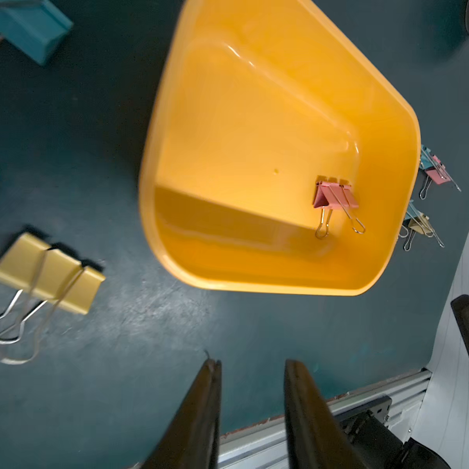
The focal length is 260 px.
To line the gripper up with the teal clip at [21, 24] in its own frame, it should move 0.11 meters to the left and 0.11 meters up.
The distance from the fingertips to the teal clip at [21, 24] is 0.18 meters.
